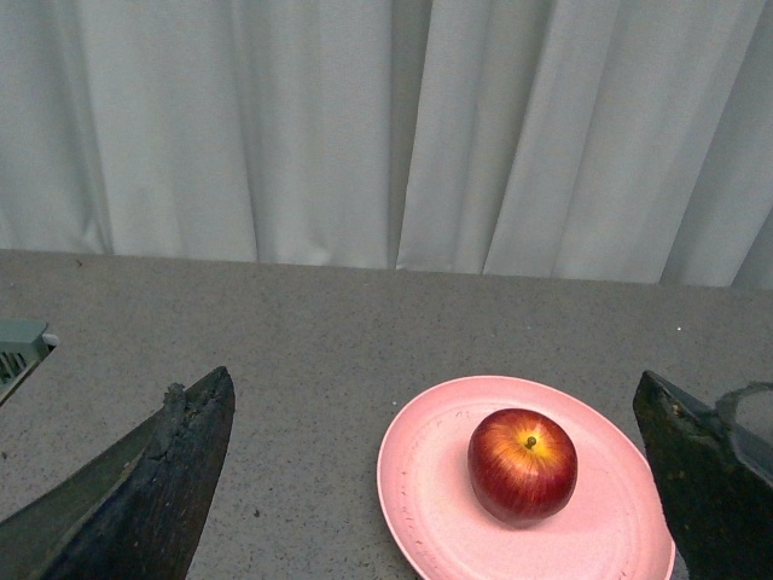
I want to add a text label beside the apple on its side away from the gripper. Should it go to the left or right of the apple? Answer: Right
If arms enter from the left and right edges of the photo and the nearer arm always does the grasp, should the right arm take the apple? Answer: Yes
